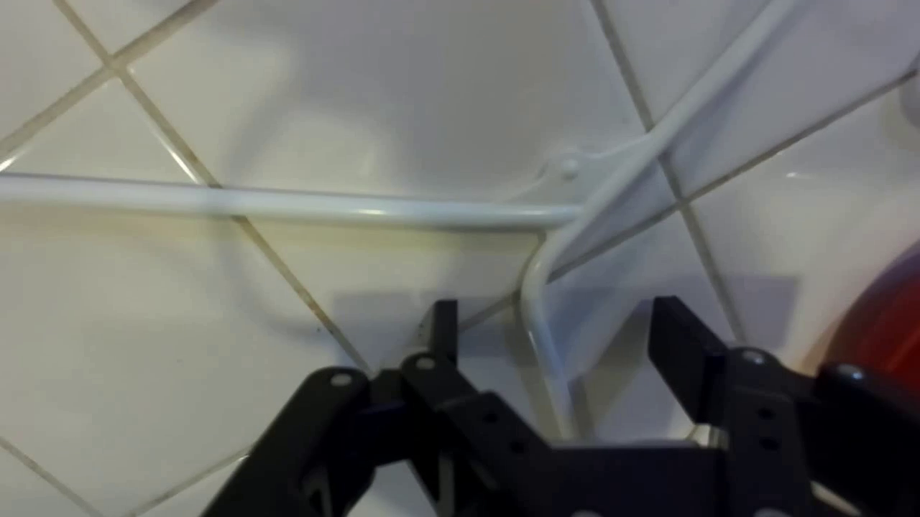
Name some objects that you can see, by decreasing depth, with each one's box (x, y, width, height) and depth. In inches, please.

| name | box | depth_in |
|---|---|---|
| red round object | [830, 275, 90, 121] | 6.3 |
| white metal rack | [0, 0, 797, 437] | 5.9 |

